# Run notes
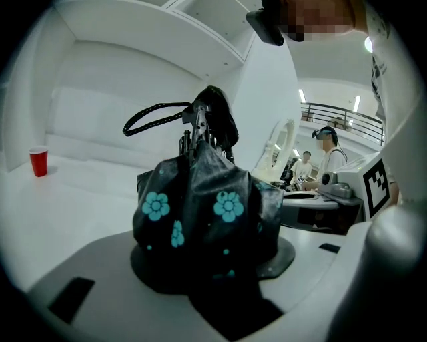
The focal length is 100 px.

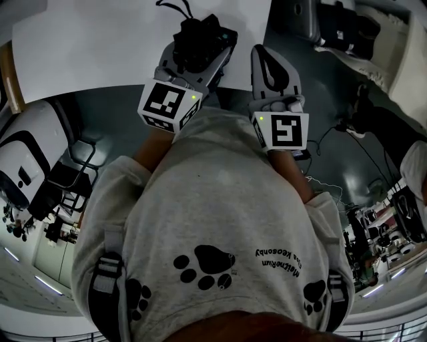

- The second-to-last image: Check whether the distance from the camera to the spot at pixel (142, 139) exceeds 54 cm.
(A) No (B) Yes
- (A)
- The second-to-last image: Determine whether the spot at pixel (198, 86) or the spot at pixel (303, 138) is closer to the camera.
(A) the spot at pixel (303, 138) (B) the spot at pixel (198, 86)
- (B)
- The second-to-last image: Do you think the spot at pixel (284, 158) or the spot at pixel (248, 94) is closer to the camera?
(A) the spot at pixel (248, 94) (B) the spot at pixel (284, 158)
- (A)
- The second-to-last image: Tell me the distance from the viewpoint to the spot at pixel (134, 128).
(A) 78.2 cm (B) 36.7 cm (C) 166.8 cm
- (B)
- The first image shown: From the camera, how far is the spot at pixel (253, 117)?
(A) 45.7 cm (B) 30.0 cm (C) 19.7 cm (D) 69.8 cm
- (D)
